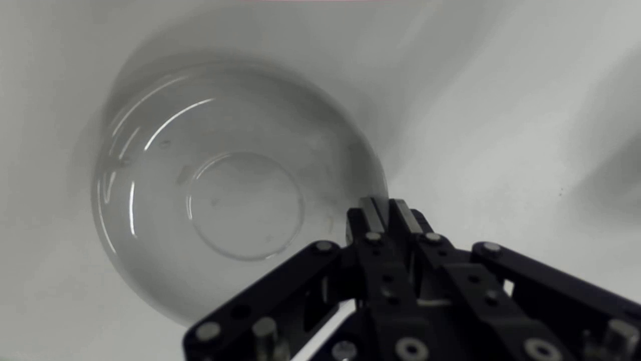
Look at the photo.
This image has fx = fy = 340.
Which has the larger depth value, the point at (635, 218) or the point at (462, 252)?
point at (635, 218)
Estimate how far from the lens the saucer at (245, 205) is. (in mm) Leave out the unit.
192
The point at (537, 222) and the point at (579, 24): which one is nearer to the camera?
point at (579, 24)
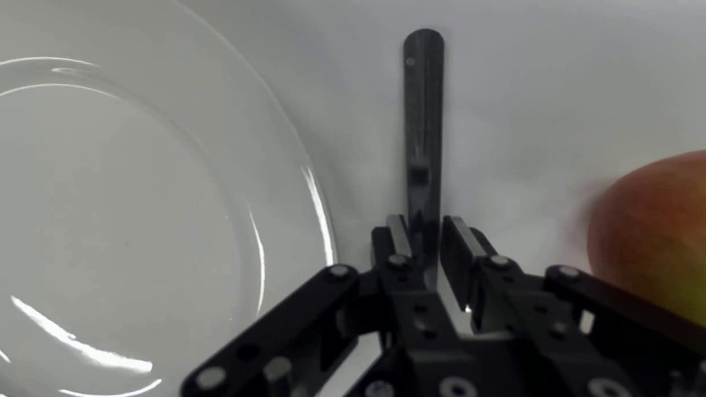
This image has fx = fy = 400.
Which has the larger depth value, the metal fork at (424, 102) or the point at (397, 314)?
metal fork at (424, 102)
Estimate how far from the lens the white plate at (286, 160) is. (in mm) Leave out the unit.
164
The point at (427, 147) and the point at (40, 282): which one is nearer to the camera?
point at (427, 147)
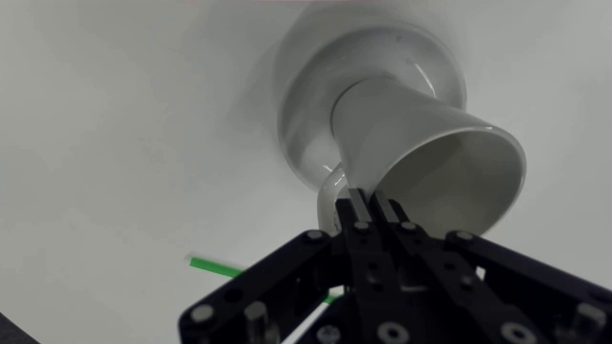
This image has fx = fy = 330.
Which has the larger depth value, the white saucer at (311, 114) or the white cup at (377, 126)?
white saucer
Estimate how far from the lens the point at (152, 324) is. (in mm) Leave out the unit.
360
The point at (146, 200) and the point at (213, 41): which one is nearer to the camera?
point at (213, 41)
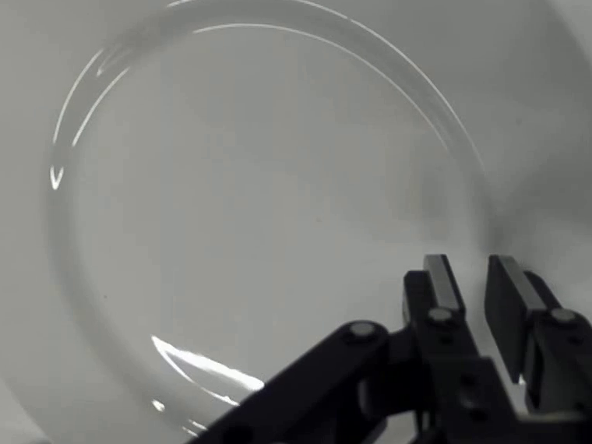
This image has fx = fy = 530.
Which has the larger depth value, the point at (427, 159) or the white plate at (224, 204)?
white plate at (224, 204)
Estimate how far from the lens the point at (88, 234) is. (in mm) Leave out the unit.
233
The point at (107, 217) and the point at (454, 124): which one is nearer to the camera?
point at (454, 124)
